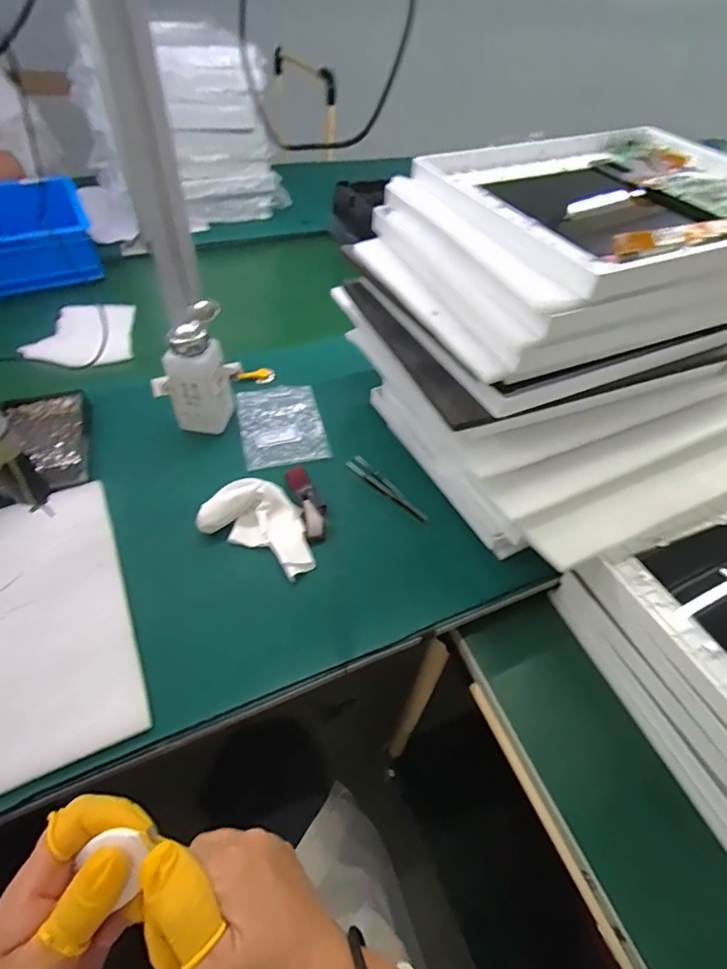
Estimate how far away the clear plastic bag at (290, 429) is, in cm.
58.7
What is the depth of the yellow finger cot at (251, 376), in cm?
64.3
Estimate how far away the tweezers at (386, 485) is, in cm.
52.9
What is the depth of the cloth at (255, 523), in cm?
47.8
